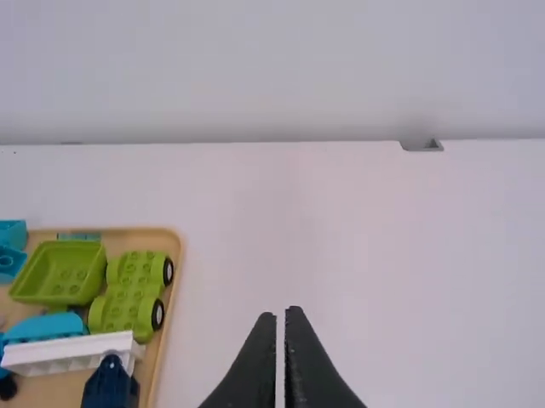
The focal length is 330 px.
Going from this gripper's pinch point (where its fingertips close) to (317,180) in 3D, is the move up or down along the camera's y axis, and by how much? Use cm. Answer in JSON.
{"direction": "up", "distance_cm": 7.2}

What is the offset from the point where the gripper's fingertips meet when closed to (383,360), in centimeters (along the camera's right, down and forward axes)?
(9.4, 10.5, 20.5)

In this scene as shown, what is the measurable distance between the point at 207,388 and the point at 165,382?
0.037m

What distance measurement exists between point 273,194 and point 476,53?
35.8cm

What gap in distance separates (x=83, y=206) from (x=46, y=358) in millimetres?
226

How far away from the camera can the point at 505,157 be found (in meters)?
0.517

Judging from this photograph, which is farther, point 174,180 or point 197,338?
point 174,180

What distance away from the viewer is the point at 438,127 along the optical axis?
56.1 centimetres

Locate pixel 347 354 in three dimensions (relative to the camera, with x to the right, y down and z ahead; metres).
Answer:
(0.062, 0.136, 0.304)

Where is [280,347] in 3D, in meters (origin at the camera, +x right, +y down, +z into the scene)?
(0.001, 0.130, 0.308)

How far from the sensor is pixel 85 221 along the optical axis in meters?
0.414

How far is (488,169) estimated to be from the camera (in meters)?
0.496

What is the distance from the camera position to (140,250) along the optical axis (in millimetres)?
382

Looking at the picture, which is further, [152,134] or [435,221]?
[152,134]

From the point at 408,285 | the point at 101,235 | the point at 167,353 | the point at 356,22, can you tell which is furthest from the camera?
the point at 356,22

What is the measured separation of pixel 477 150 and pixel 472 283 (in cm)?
27.1

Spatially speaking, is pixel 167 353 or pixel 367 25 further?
pixel 367 25

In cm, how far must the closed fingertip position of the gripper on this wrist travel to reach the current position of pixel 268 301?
25.4

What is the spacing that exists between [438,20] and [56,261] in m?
0.547

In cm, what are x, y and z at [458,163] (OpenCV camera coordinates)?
(27.4, -6.7, 50.6)

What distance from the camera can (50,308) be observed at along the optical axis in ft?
1.012

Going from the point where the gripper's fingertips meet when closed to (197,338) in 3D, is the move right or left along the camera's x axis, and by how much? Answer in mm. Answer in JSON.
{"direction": "left", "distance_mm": 78}

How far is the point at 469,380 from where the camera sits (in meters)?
0.289

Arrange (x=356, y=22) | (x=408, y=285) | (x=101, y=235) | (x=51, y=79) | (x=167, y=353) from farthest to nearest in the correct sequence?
(x=51, y=79) → (x=356, y=22) → (x=101, y=235) → (x=408, y=285) → (x=167, y=353)

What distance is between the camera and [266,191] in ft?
1.501

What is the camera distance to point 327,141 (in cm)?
57.5

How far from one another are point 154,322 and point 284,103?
0.371 m
